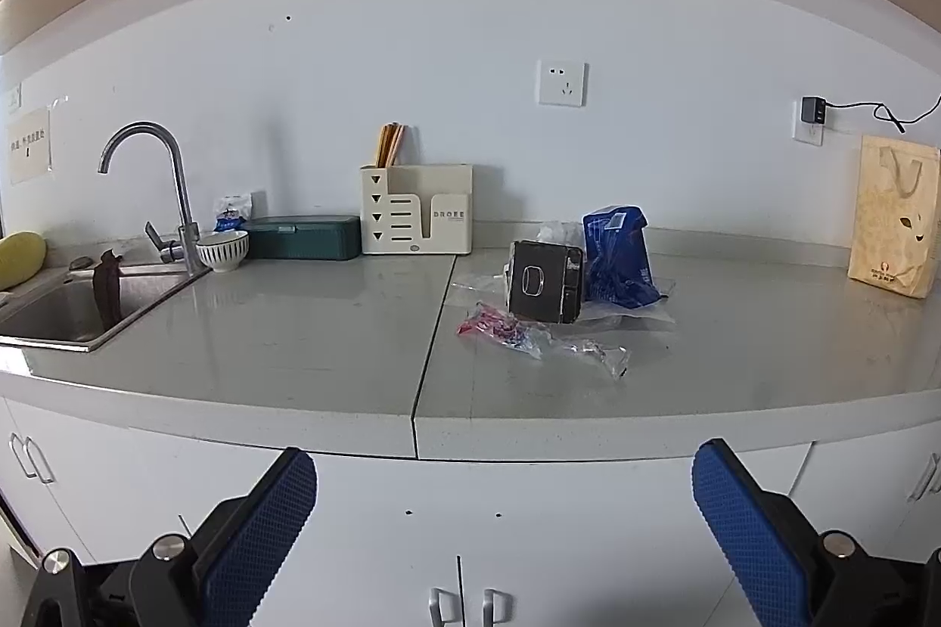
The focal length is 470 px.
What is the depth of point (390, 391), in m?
0.432
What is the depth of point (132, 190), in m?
0.857
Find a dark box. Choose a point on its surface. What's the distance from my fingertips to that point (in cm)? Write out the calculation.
Where the fingertips would meet: at (504, 438), depth: about 13.1 cm
Dark box: at (545, 292), depth: about 48.5 cm
Ahead = object depth - fingertip depth = 48.5 - 13.1 = 35.4 cm
Right of the fingertips: about 4.2 cm
Down from the fingertips: about -5.9 cm
Total distance = sqrt(ahead^2 + right^2 + down^2) = sqrt(35.4^2 + 4.2^2 + (-5.9)^2) = 36.1 cm
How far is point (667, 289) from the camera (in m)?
0.724
